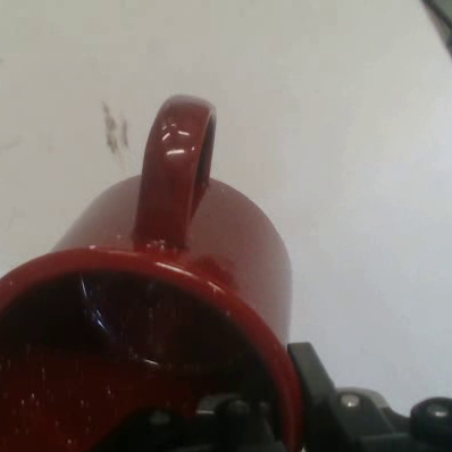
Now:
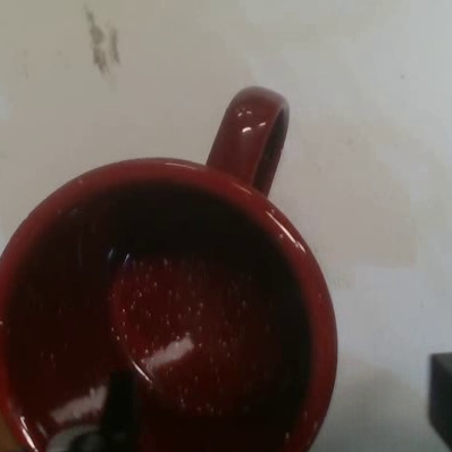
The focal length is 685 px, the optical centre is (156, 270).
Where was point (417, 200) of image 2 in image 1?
[358, 269]
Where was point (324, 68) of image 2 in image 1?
[289, 163]
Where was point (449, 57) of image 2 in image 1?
[384, 161]
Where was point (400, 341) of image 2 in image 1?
[342, 379]
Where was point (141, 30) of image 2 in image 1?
[146, 122]
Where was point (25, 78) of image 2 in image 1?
[49, 154]
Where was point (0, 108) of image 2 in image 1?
[26, 176]
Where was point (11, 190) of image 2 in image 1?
[31, 243]
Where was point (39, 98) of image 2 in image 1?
[59, 170]
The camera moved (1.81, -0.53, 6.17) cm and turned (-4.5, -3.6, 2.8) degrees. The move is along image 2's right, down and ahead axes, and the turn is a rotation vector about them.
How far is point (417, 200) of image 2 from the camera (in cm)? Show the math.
Same point in image 1: (358, 269)
Lens distortion: small
Without the rotation = (358, 269) rotated by (4.5, 3.6, -2.8) degrees = (405, 203)
Parallax in x = 405 - 417 = -12 px
Pixels from centre = 405 - 156 = 249 px
Depth = (focal length * move right - pixels from centre * move ahead) / parallax = (685 * 1.81 - 249 * 6.17) / (-12) = (1239.85 - 1536.33) / (-12) = -296.48 / (-12) = 24.7 cm
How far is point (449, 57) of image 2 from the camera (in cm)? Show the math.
Same point in image 1: (384, 161)
Lens distortion: small
Without the rotation = (384, 161) rotated by (4.5, 3.6, -2.8) degrees = (430, 89)
Parallax in y = 89 - 57 = 32 px
Pixels from centre = 89 - 270 = -181 px
Depth = (focal length * move down - pixels from centre * move ahead) / parallax = (685 * (-0.53) - (-181) * 6.17) / 32 = (-363.05 - (-1116.77)) / 32 = 753.72 / 32 = 23.6 cm
